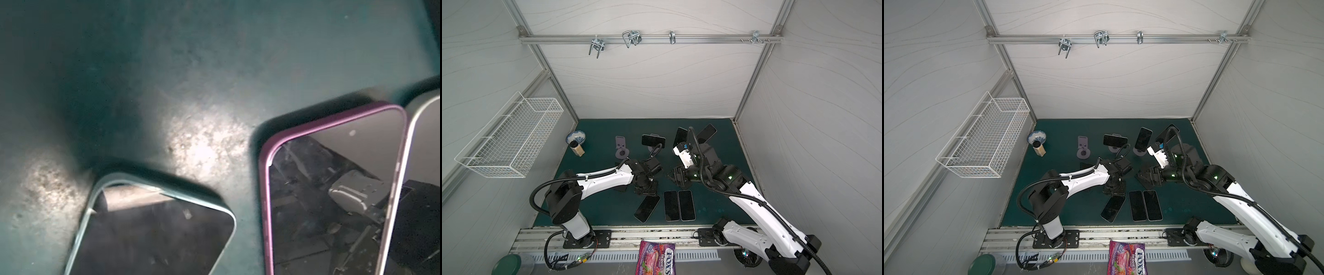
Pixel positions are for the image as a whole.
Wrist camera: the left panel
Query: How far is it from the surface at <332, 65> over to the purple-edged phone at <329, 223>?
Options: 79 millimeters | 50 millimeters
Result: 79 millimeters
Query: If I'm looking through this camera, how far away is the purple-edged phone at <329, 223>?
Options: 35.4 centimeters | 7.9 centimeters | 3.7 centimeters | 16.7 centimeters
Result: 16.7 centimeters
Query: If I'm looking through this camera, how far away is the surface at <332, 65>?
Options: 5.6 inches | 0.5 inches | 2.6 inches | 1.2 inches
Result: 5.6 inches
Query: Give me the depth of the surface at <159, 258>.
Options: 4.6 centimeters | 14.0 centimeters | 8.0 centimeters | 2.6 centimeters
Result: 14.0 centimeters
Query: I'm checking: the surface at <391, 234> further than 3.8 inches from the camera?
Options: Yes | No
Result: Yes
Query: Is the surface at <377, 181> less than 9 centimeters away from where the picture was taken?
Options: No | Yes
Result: No
